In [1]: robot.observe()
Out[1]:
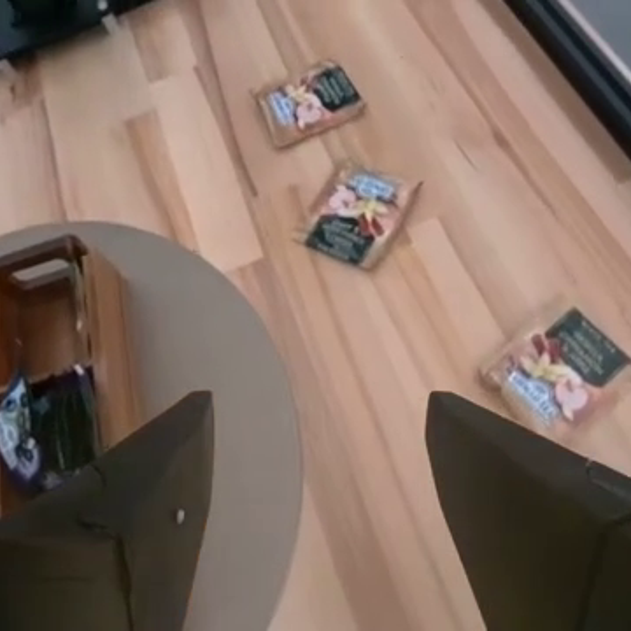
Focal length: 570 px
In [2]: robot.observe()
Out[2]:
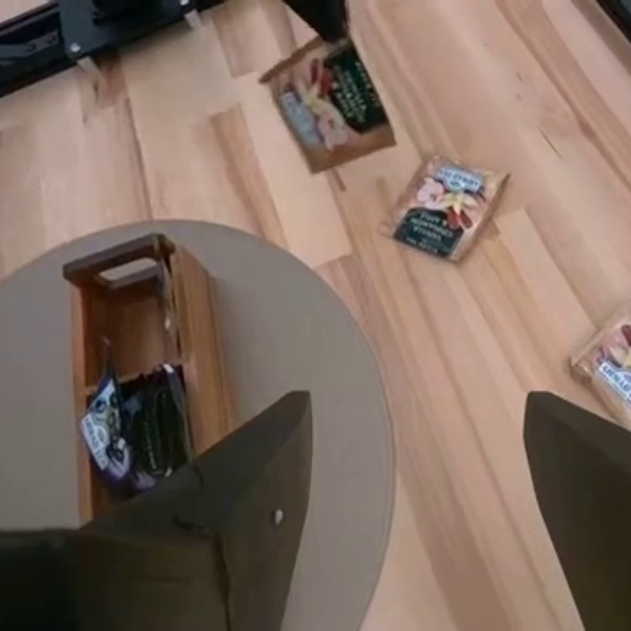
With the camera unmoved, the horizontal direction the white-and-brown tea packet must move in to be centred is left.
